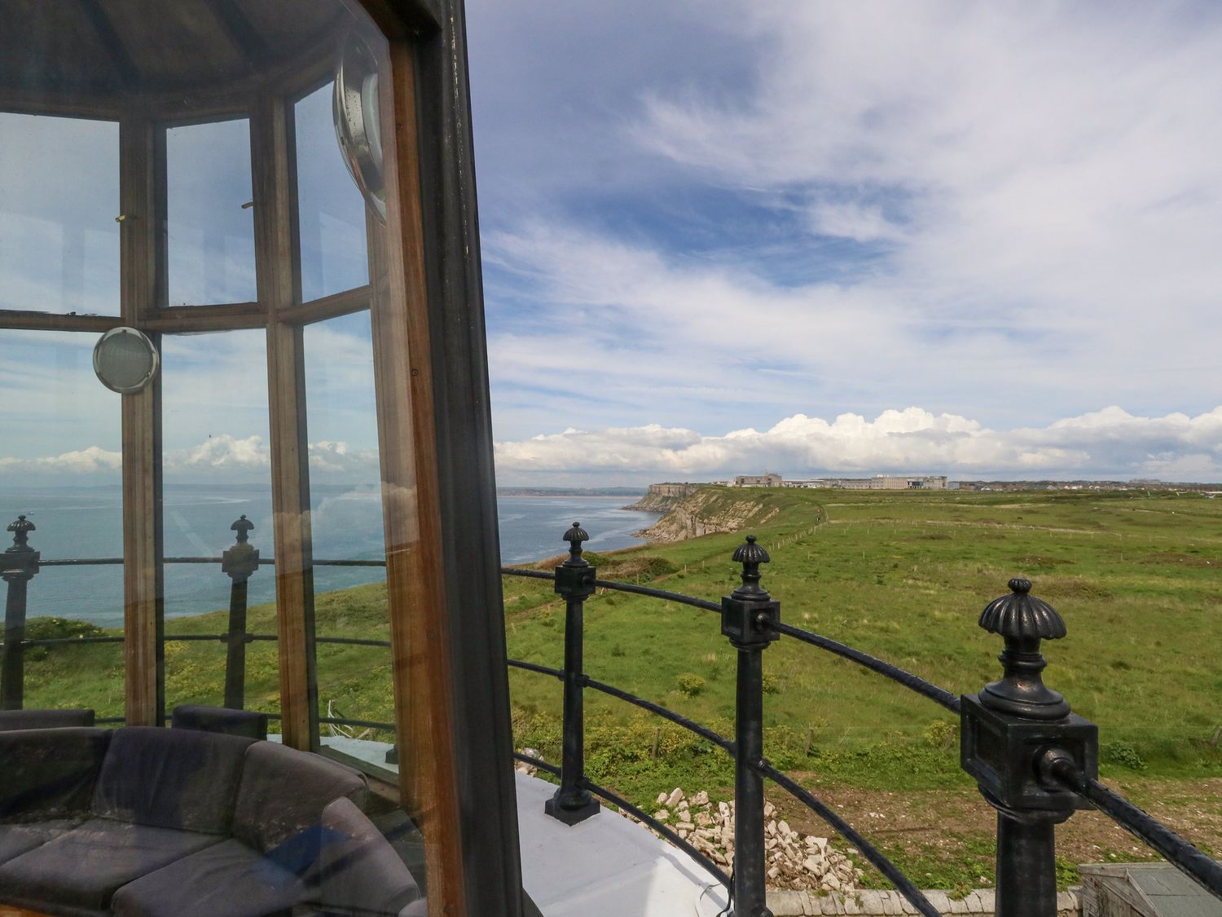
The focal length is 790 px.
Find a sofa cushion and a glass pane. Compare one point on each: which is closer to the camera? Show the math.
Sofa cushion: at (171, 779), depth ~ 252.8 cm
Glass pane: at (349, 540), depth ~ 286.9 cm
Depths: 252.8 < 286.9
Answer: sofa cushion
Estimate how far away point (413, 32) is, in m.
3.14
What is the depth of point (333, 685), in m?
2.86
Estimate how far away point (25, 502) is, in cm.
209.6
